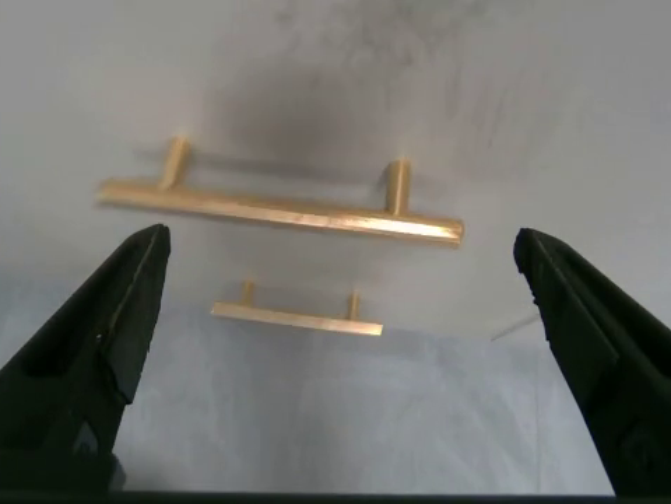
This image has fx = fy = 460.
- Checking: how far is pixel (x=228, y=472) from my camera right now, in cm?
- 52.7 centimetres
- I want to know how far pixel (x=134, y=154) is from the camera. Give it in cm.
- 20.9 centimetres
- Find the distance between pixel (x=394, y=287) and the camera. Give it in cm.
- 36.6 centimetres
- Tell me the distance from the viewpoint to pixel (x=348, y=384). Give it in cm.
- 56.9 centimetres
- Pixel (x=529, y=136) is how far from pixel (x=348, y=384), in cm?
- 45.0 centimetres
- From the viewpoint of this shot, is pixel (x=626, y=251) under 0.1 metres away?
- No
